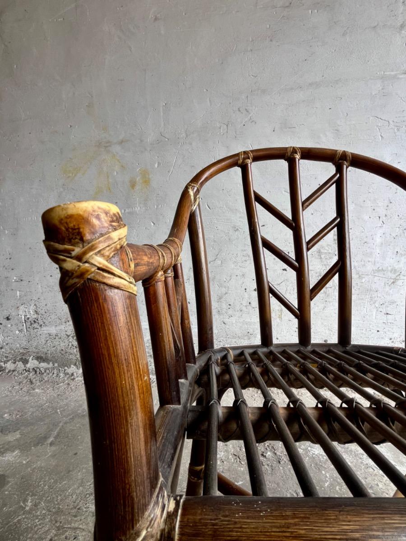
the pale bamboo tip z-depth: 21.4 centimeters
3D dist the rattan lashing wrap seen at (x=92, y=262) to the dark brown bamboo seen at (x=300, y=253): 49.0 centimeters
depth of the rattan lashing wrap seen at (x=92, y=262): 21.6 centimeters
